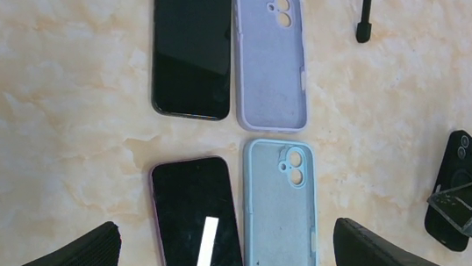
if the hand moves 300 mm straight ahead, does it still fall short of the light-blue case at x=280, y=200 No
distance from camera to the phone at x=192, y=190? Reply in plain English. Maybe 320 mm.
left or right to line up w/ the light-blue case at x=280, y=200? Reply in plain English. right
